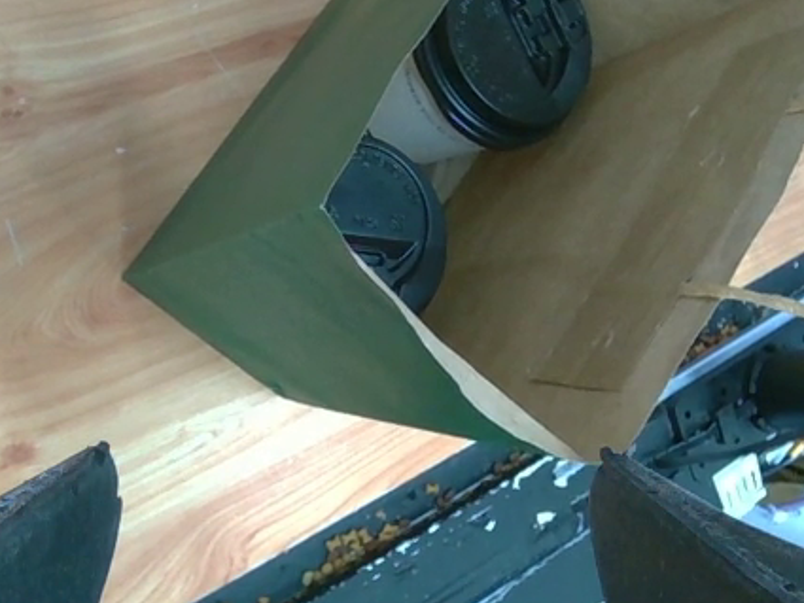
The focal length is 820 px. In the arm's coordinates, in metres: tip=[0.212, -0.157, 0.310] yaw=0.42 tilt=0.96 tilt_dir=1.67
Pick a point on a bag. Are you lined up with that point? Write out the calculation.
Bag: at (604, 216)
Going straight down, the gripper lands at: (108, 394)
Offset right in the image ≈ 0.148 m
Offset up in the image ≈ 0.074 m
Image right, in the arm's axes = (cos(yaw), sin(yaw)) = (cos(0.42), sin(0.42)) = (0.913, 0.408)
Image up, in the arm's axes = (-sin(yaw), cos(yaw)) = (-0.408, 0.913)
Move = offset right · image right + offset up · image up = 0.148 · (0.913, 0.408) + 0.074 · (-0.408, 0.913) = (0.105, 0.128) m
Goal = tip + move = (0.212, -0.157) + (0.105, 0.128) = (0.317, -0.029) m
Distance to move = √(0.105² + 0.128²) = 0.166 m
Lined up (within 0.02 m)? 0.166 ≥ 0.02, so no
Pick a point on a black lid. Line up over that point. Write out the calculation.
Black lid: at (504, 48)
Going straight down, the gripper lands at: (108, 394)
Offset right in the image ≈ 0.140 m
Offset up in the image ≈ 0.154 m
Image right, in the arm's axes = (cos(yaw), sin(yaw)) = (cos(0.42), sin(0.42)) = (0.913, 0.408)
Image up, in the arm's axes = (-sin(yaw), cos(yaw)) = (-0.408, 0.913)
Move = offset right · image right + offset up · image up = 0.140 · (0.913, 0.408) + 0.154 · (-0.408, 0.913) = (0.065, 0.198) m
Goal = tip + move = (0.212, -0.157) + (0.065, 0.198) = (0.277, 0.041) m
Distance to move = √(0.065² + 0.198²) = 0.208 m
Already lined up (within 0.02 m)? 0.208 ≥ 0.02, so no
